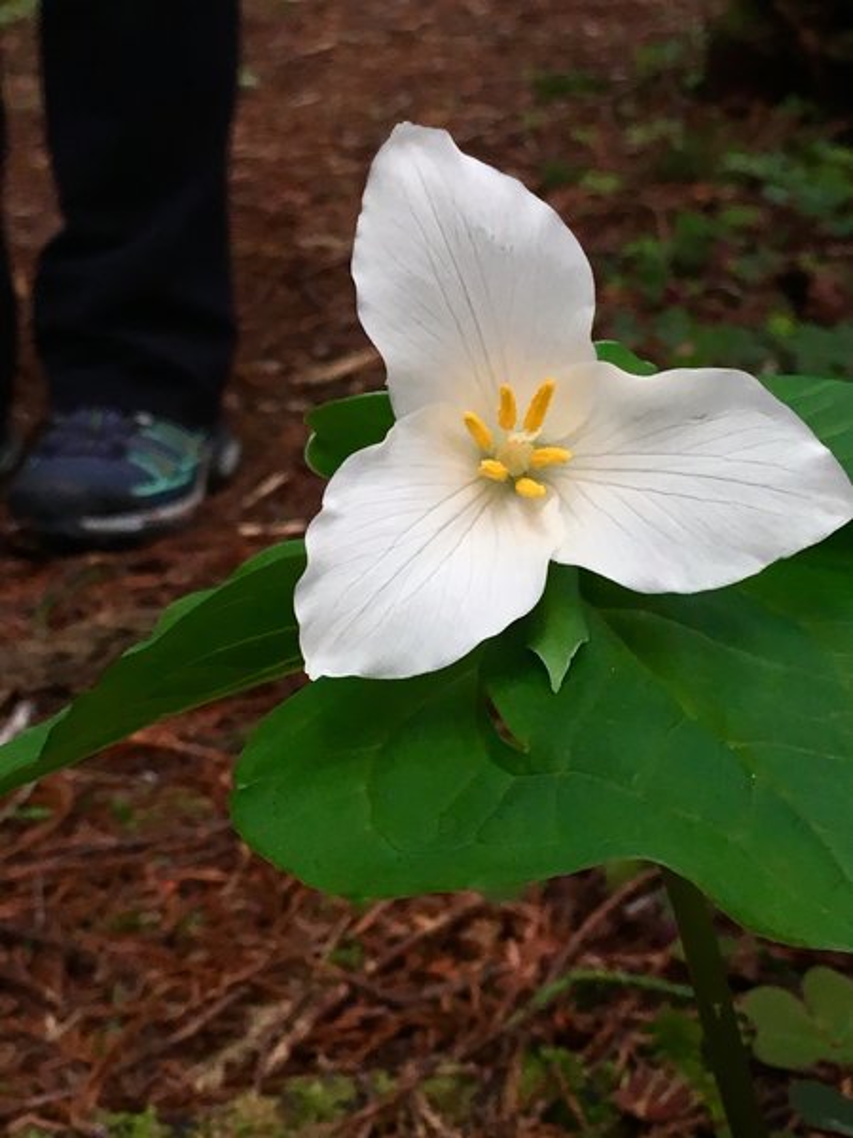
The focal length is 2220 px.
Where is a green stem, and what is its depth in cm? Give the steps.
Pixel: (715, 1008)
Endpoints: (670, 869), (749, 1137)
Apparent size = √((749 - 670)² + (1137 - 869)²) = 279 px
Actual size ≈ 4.6 cm
Depth = focal length × actual size / apparent size = 2220 × 4.6 / 279 = 36.6 cm
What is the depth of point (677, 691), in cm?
32.2
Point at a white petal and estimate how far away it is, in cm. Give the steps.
Pixel: (467, 275)
Endpoints: (391, 135), (527, 397)
Apparent size = √((527 - 391)² + (397 - 135)²) = 295 px
Actual size ≈ 4.4 cm
Depth = focal length × actual size / apparent size = 2220 × 4.4 / 295 = 33.1 cm
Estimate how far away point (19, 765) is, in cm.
34.2
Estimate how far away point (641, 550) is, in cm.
32.0
